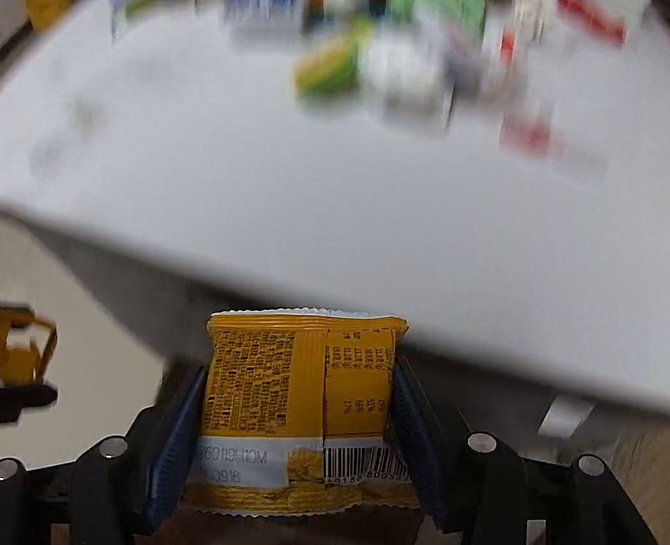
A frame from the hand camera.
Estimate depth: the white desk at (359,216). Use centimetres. 19.1 cm
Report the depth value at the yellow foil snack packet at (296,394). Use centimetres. 10.5 cm
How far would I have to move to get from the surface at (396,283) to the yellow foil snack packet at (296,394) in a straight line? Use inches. 3.5 in
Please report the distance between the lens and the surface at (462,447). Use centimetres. 7.6 cm
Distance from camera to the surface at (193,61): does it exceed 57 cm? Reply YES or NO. NO
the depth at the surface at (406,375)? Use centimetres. 10.4 cm
